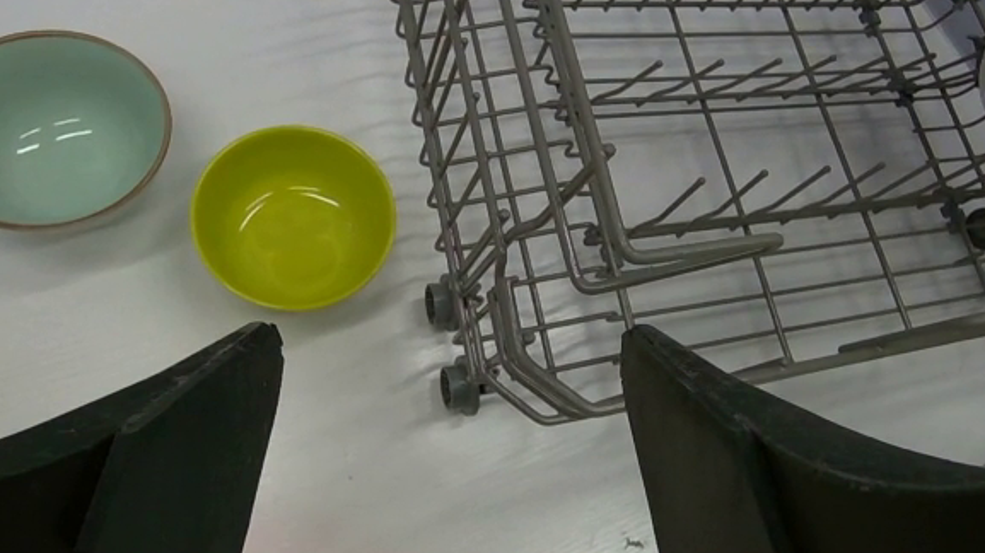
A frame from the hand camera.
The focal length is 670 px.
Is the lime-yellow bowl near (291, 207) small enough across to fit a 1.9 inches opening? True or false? False
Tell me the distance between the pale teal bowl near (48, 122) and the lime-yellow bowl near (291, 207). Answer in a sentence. I'd say 5.7 inches.
